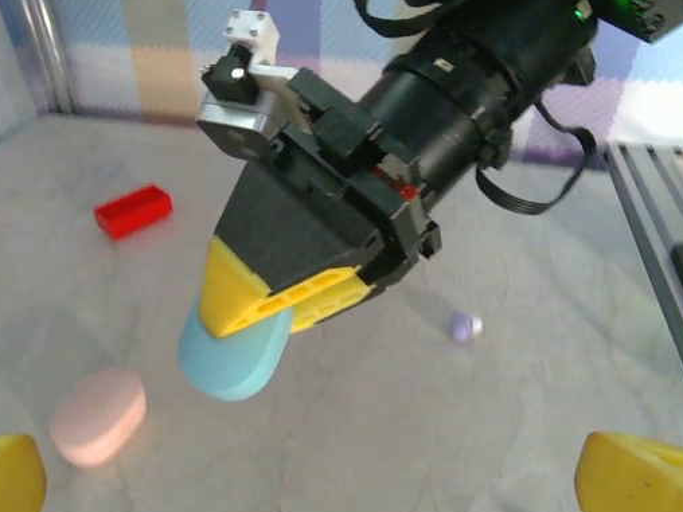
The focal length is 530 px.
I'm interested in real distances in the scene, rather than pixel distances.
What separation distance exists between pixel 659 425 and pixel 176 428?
0.967 ft

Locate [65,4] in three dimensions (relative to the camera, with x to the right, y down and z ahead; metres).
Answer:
(-0.367, -0.334, 0.677)

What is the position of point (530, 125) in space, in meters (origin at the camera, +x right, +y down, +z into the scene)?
(0.228, -0.158, 0.657)

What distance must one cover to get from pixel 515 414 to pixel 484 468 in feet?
0.151

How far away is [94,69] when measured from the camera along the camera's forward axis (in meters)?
0.725

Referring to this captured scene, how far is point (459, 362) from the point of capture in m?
0.366

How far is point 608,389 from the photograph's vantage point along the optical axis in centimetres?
35.2

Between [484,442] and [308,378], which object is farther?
[308,378]

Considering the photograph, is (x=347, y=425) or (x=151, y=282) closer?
(x=347, y=425)

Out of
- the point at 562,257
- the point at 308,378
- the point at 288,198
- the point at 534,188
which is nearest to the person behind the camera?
the point at 288,198

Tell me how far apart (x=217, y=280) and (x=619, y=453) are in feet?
0.506

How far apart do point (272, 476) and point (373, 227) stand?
172mm

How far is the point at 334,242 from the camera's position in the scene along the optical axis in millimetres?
196

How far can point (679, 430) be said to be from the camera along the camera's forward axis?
1.077 feet

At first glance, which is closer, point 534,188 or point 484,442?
point 484,442

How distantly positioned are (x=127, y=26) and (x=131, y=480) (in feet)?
1.991

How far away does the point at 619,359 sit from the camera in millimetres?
373

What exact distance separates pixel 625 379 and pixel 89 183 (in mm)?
518

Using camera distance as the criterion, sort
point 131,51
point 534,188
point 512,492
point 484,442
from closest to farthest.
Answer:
point 512,492 → point 484,442 → point 534,188 → point 131,51

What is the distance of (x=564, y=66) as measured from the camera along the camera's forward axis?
0.743 ft

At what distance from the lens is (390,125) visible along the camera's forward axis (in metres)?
0.210

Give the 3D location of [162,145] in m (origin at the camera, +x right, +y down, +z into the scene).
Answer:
(-0.215, -0.132, 0.621)

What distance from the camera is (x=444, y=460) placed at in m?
0.305
